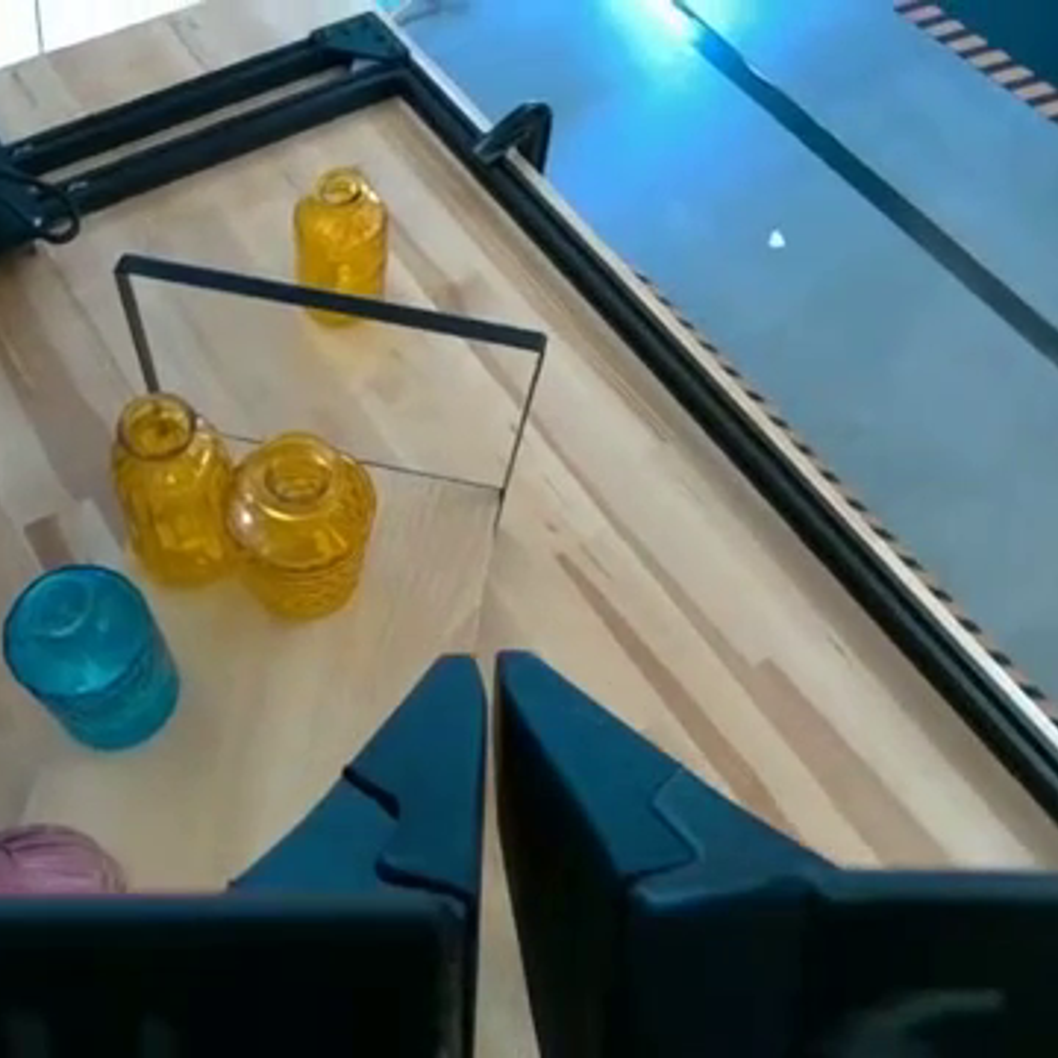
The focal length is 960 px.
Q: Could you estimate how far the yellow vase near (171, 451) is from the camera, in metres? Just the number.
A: 0.430
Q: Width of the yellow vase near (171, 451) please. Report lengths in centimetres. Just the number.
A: 5.0
